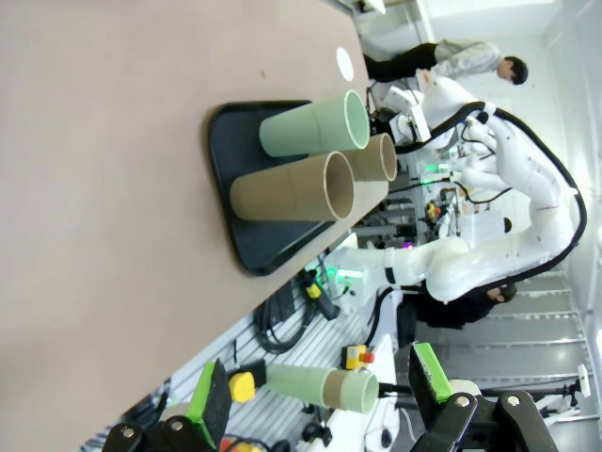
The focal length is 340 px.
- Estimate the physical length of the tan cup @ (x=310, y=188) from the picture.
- about 17.0 cm
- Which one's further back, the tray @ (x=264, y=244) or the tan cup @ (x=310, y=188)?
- the tray
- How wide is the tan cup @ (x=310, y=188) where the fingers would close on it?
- about 7.0 cm
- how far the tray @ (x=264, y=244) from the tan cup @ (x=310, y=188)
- about 17.5 cm
